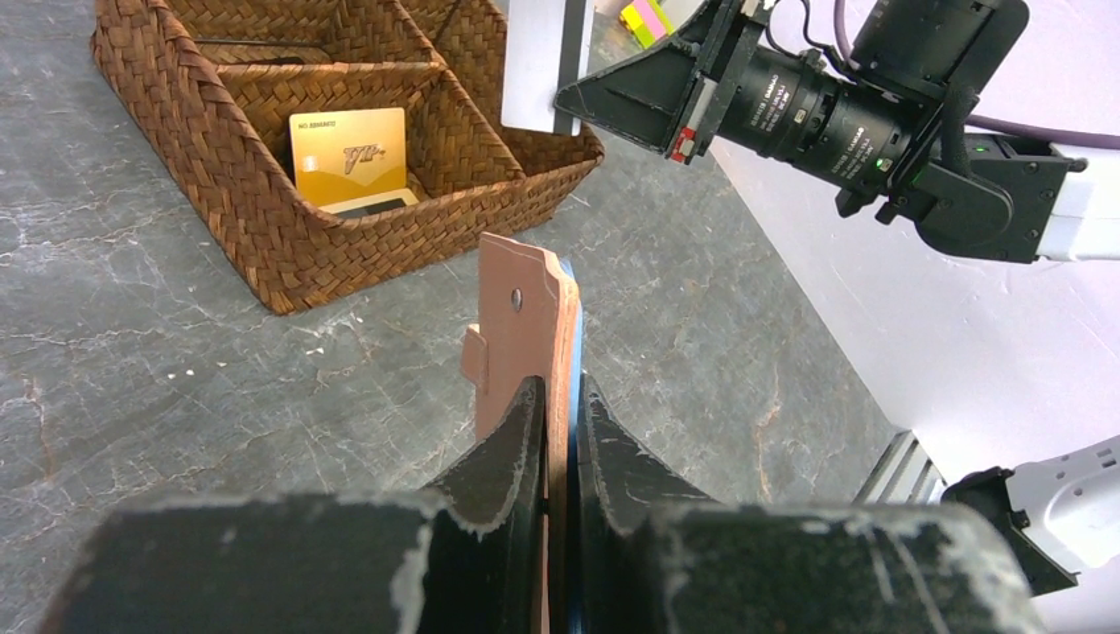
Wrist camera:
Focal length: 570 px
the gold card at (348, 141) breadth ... 5.2 centimetres
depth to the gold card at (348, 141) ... 34.1 centimetres
